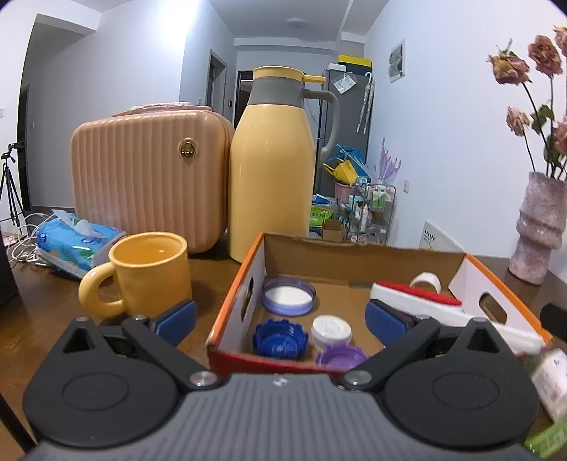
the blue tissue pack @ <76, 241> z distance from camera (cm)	30.1
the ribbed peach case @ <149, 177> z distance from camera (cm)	37.5
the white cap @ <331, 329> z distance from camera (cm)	25.4
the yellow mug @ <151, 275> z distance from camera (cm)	24.8
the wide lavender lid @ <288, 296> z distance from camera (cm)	34.0
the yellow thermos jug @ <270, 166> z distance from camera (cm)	37.3
